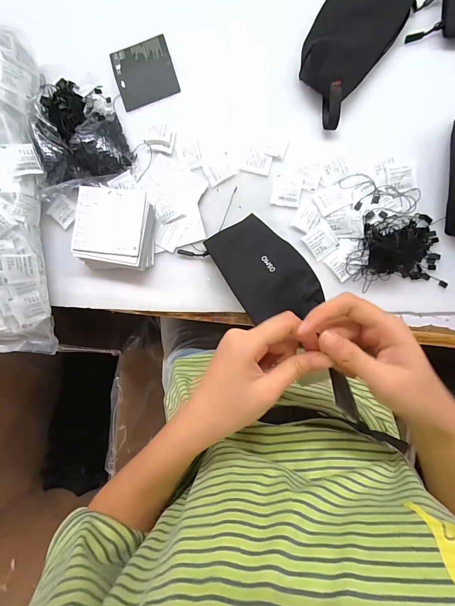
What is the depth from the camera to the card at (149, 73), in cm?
43.8
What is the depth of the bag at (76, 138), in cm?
42.0
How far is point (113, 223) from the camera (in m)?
0.395
